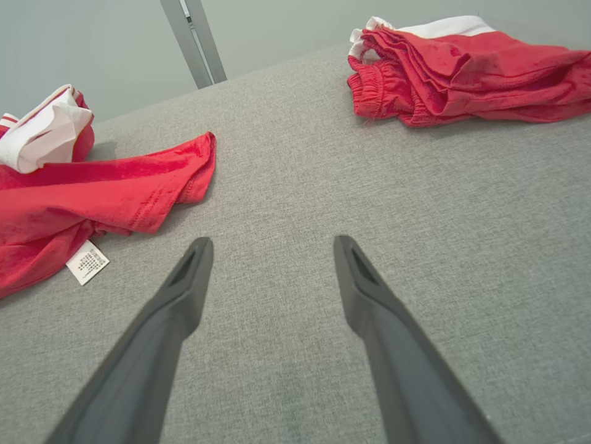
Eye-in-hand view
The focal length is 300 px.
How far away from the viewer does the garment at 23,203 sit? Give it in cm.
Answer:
20 centimetres.
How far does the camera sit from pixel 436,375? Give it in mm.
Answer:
67 millimetres.
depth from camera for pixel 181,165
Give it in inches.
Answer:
11 inches.
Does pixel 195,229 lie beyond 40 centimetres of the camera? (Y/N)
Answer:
N.
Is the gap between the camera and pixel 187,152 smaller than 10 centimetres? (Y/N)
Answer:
N.
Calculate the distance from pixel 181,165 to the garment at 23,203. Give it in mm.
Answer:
125 millimetres.
